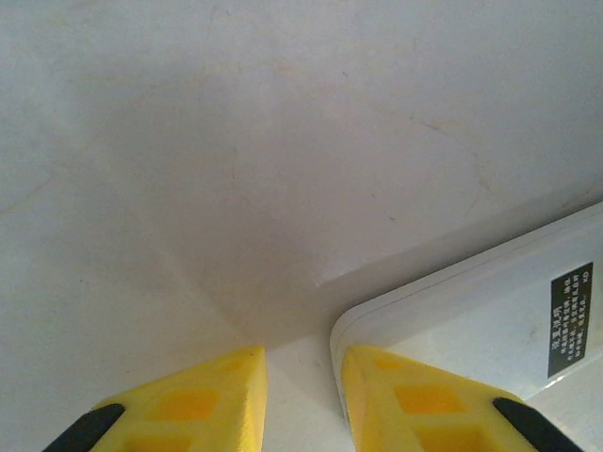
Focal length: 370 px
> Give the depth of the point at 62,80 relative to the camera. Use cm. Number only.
6.9
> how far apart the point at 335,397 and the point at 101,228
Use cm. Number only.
8.2
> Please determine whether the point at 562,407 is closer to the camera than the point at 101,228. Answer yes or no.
no
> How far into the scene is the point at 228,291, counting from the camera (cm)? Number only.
9.1
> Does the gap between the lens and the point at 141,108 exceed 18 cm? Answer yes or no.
no
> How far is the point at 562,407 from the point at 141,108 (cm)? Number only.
19.7
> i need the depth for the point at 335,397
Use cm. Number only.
11.3
